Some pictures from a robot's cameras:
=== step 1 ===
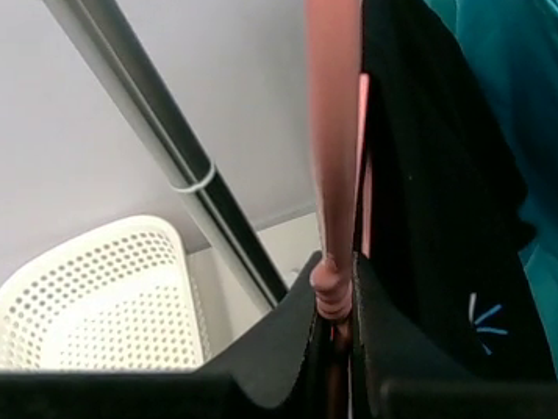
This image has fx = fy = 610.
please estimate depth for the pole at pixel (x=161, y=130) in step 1 0.244m
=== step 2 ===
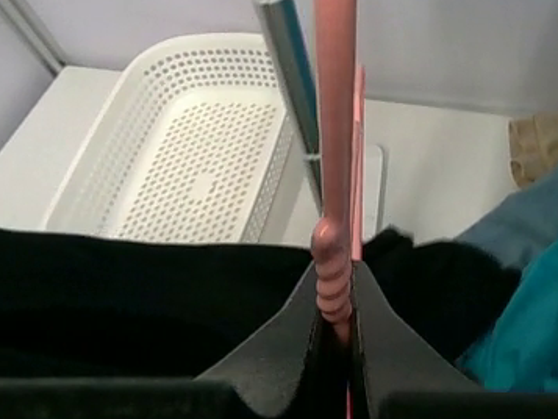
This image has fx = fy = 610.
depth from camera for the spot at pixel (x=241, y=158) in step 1 0.669m
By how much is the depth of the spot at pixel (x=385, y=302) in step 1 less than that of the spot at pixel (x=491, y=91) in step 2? 0.583m
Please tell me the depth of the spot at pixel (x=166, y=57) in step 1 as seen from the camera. 0.558m
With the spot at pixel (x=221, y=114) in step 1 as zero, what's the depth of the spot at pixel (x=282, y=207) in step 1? 0.123m
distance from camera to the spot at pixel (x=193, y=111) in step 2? 0.838m
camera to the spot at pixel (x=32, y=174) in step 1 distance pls 0.646m
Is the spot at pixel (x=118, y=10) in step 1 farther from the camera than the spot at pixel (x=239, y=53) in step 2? nope
